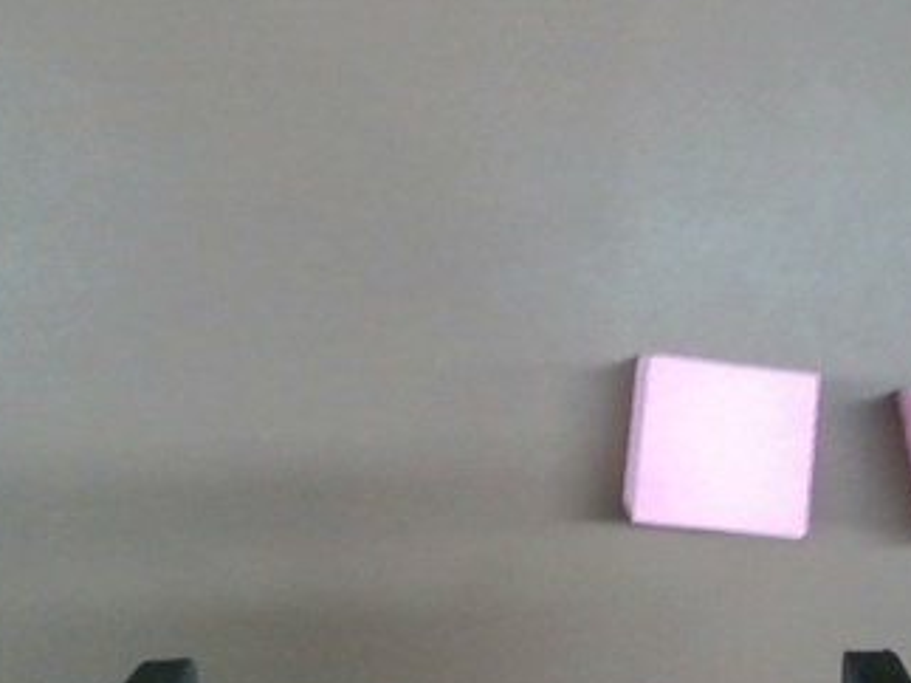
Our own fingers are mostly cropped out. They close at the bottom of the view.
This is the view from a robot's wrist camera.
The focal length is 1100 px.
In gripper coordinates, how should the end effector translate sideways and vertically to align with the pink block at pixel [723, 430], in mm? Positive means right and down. [+58, +22]
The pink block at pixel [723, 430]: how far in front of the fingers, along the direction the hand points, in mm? 224
